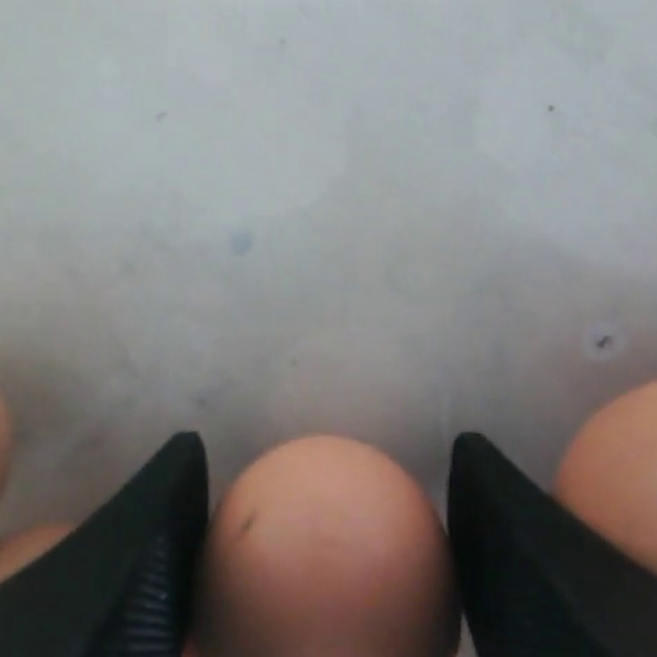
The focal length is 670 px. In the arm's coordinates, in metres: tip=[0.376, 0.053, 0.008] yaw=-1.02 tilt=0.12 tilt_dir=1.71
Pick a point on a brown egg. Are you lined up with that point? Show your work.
Brown egg: at (329, 560)
Where the gripper would land: (337, 479)
Offset right in the picture ~ 0.001 m
Offset up in the picture ~ 0.006 m (measured in the arm's xy plane; from this camera angle, the point appears below the landing spot)
Picture right, in the arm's axes = (cos(yaw), sin(yaw)) = (cos(-1.02), sin(-1.02)) = (0.523, -0.852)
Picture up, in the arm's axes = (-sin(yaw), cos(yaw)) = (0.852, 0.523)
Move = offset right * picture right + offset up * picture up = 0.001 * (0.523, -0.852) + 0.006 * (0.852, 0.523) = (0.006, 0.002) m
New position = tip + move = (0.376, 0.053) + (0.006, 0.002) = (0.382, 0.055) m
Length of the move = sqrt(0.006**2 + 0.002**2) = 0.006 m
Lined up (within 0.02 m)? 0.006 < 0.02, so yes
